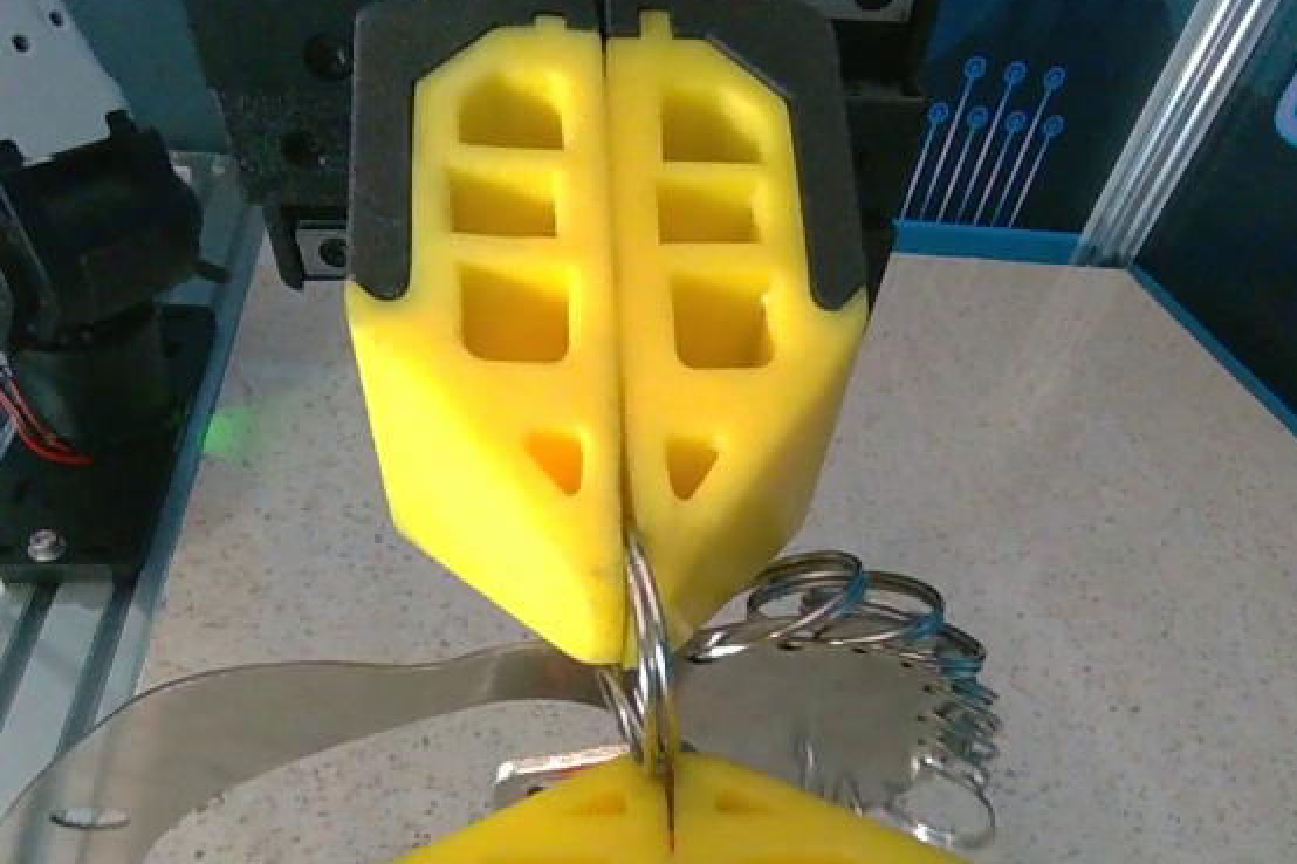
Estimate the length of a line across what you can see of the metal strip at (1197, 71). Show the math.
Real size ≈ 5.3 cm
Edges: (1172, 57), (1229, 89)
Size in pixels = sqrt((1229 - 1172)^2 + (89 - 57)^2) = 65 px
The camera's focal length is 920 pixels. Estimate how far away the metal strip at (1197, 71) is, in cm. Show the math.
Distance = focal length * real size / size in pixels = 920 * 5.3 / 65 = 75.0 cm
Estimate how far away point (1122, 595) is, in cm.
48.7
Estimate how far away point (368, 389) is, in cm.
8.7
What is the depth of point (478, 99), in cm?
9.5
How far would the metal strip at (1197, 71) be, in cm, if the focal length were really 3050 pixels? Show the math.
Distance = focal length * real size / size in pixels = 3050 * 5.3 / 65 = 248.7 cm
